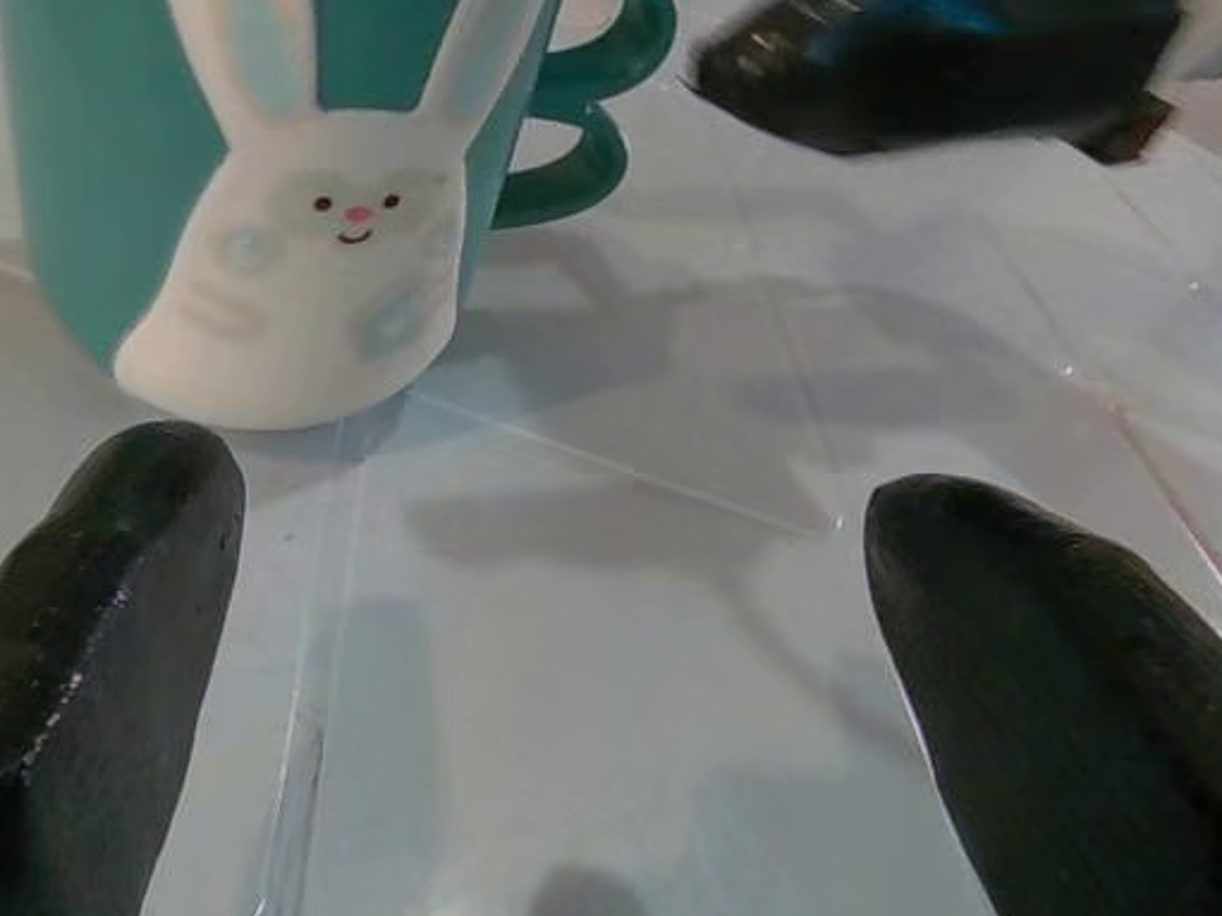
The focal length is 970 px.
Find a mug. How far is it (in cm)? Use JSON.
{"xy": [276, 65], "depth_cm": 11.5}
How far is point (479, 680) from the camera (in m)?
0.15
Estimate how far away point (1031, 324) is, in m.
0.30
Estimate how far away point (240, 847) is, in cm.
12.2
